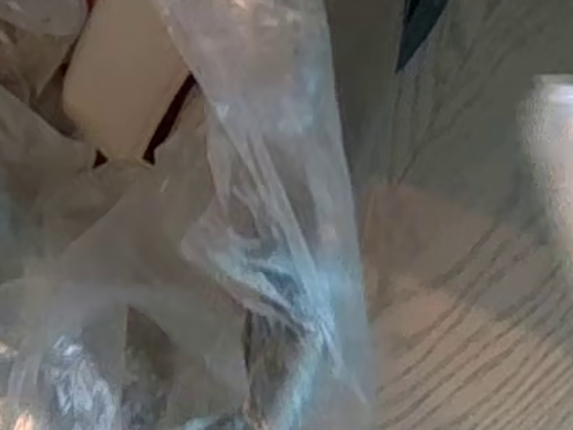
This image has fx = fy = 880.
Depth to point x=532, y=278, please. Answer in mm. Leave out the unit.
483

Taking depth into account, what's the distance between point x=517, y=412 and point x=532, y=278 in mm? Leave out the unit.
85

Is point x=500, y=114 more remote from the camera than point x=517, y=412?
nope

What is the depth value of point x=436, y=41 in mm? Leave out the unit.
436

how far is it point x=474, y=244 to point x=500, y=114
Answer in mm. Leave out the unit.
72

